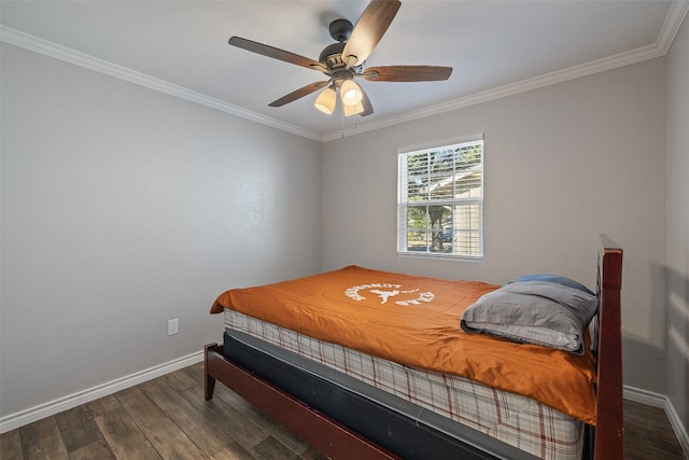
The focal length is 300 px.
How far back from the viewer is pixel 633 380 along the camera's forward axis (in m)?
2.10

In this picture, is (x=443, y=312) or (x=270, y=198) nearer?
(x=443, y=312)

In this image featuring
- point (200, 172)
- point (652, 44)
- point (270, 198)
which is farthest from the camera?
point (270, 198)

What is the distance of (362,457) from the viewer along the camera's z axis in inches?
50.0

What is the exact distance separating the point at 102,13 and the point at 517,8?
236 centimetres

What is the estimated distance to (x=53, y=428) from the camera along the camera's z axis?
185 cm

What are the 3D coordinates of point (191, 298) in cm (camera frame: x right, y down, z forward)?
(-141, 63, 275)

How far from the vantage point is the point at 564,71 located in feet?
7.60

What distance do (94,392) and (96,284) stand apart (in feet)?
2.53

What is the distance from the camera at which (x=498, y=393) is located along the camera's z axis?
1026 mm

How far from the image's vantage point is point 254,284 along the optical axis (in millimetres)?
3291

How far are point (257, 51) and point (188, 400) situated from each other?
231 cm

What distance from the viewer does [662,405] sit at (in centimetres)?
200

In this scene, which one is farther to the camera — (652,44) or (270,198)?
(270,198)

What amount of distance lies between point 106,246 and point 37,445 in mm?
1234

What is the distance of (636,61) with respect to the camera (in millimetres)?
2084

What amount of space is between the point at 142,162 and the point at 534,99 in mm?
3269

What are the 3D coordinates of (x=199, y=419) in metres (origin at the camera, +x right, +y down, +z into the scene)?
(-0.92, 1.20, 1.89)

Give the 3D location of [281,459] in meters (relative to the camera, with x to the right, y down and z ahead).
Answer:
(-0.33, 1.20, 1.57)

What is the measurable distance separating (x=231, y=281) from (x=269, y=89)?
6.20 ft

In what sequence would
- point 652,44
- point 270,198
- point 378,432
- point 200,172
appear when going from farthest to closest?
point 270,198
point 200,172
point 652,44
point 378,432

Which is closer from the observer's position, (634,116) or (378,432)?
(378,432)

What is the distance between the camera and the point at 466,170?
9.50 ft
